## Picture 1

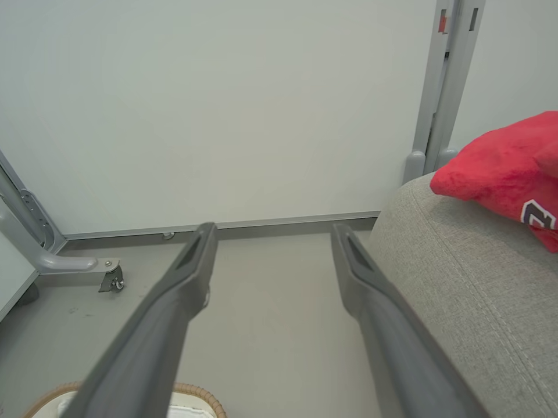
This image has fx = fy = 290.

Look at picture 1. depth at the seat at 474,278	255mm
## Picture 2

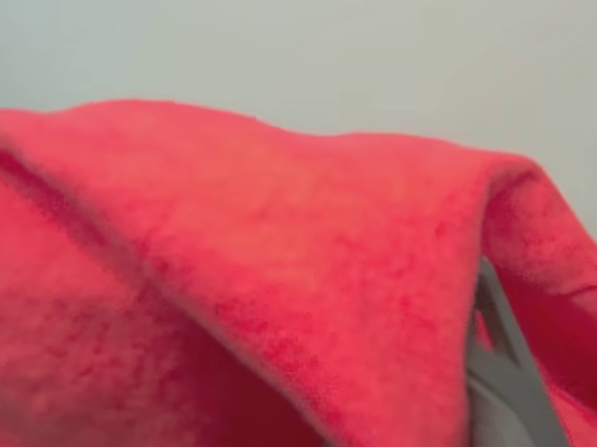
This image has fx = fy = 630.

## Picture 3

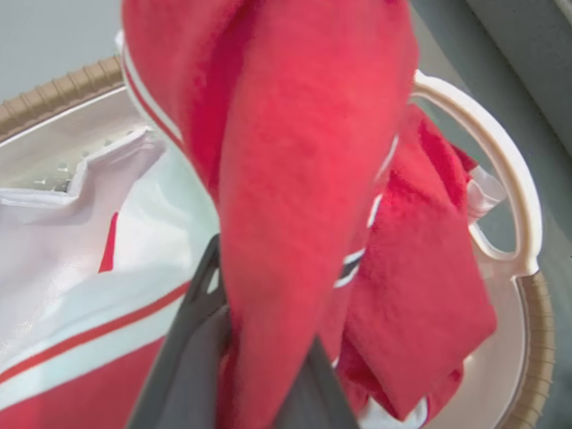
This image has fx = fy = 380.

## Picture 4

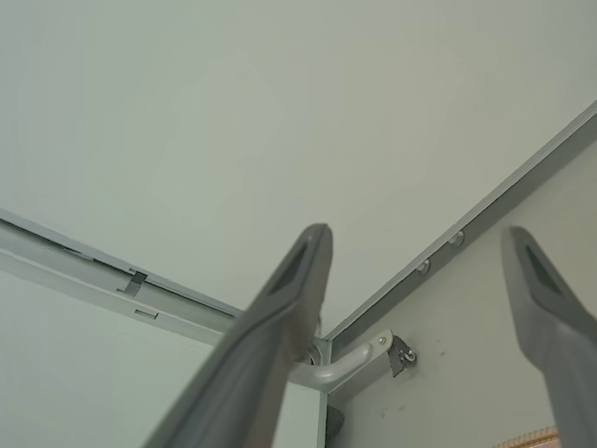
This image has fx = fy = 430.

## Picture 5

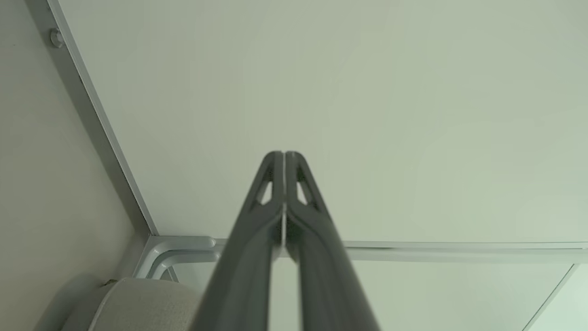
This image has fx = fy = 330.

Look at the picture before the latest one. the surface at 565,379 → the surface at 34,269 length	832mm
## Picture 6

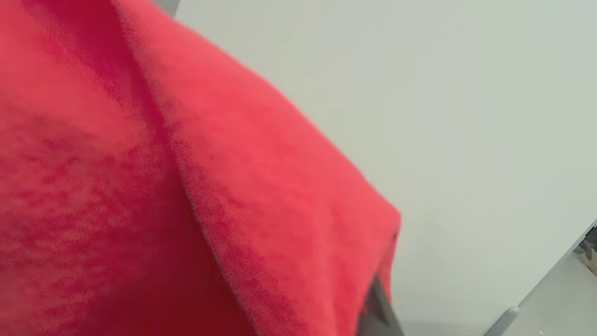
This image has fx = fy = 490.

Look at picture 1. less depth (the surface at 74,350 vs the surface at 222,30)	the surface at 222,30
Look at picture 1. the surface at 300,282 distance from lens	673mm
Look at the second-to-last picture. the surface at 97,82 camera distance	613mm
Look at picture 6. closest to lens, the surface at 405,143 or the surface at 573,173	the surface at 405,143
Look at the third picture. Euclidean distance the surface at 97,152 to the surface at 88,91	40mm
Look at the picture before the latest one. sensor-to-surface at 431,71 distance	566mm
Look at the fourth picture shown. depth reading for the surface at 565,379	65mm
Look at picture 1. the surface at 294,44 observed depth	513mm
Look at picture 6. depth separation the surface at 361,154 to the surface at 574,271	1668mm
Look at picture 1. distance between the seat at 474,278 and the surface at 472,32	484mm
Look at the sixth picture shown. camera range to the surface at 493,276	1021mm
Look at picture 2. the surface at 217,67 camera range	692mm
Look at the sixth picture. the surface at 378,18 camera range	594mm
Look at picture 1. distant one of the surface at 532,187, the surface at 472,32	the surface at 472,32
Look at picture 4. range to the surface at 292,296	90mm
